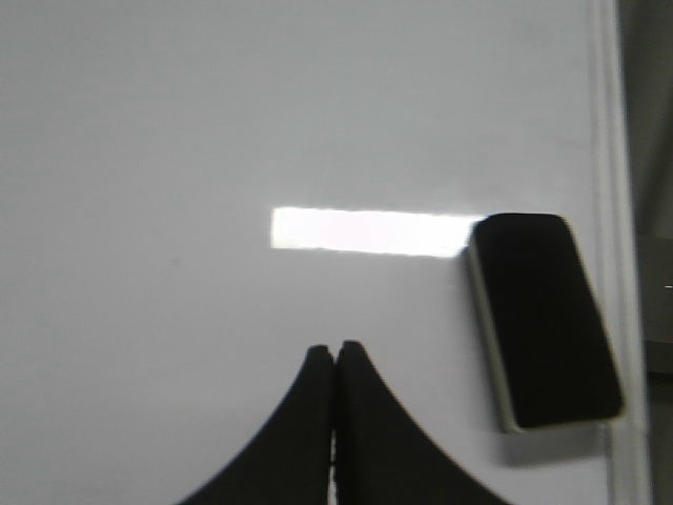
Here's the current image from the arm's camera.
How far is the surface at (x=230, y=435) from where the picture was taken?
25.7 cm

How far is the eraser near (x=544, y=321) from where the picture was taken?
26.1 cm

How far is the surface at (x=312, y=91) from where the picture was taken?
35.8 cm

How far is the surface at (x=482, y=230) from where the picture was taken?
28.3 cm

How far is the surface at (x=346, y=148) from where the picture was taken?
33.6 cm

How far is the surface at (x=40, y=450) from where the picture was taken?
25.2 cm

